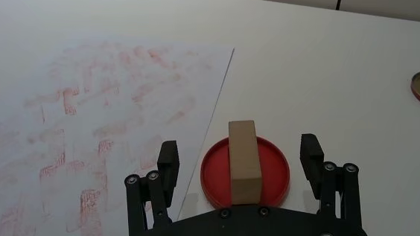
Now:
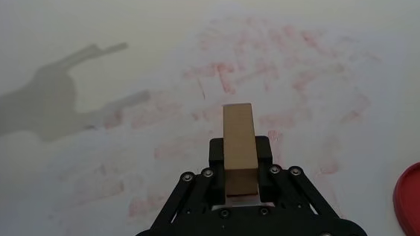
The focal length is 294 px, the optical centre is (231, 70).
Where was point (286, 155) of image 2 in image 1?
[114, 160]
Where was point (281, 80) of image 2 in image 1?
[121, 95]
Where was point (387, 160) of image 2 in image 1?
[200, 147]
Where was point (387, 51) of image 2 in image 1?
[219, 58]
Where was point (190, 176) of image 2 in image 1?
on the gripper
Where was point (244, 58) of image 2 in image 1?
[91, 80]
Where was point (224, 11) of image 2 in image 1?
[80, 39]
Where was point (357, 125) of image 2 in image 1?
[181, 123]
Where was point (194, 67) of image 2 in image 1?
[39, 95]
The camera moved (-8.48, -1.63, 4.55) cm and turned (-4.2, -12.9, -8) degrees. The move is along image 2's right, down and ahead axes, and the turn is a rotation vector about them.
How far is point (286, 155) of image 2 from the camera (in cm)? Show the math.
In image 1: (114, 160)
Lens distortion: small
Without the rotation = (114, 160) rotated by (4.2, 12.9, 8) degrees = (178, 121)
Shift in x = 178 − 286 = -108 px
Pixels from centre = 178 − 231 = -53 px
Depth = (focal length × move right − pixels from centre × move ahead) / shift = (294 × (-8.48) − (-53) × 4.55) / (-108) = (-2493.12 − (-241.15)) / (-108) = -2251.97 / (-108) = 20.9 cm
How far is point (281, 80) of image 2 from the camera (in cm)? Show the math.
In image 1: (121, 95)
Lens distortion: small
Without the rotation = (121, 95) rotated by (4.2, 12.9, 8) degrees = (191, 62)
Shift in x = 191 − 281 = -90 px
Pixels from centre = 191 − 231 = -40 px
Depth = (focal length × move right − pixels from centre × move ahead) / shift = (294 × (-8.48) − (-40) × 4.55) / (-90) = (-2493.12 − (-182)) / (-90) = -2311.12 / (-90) = 25.7 cm
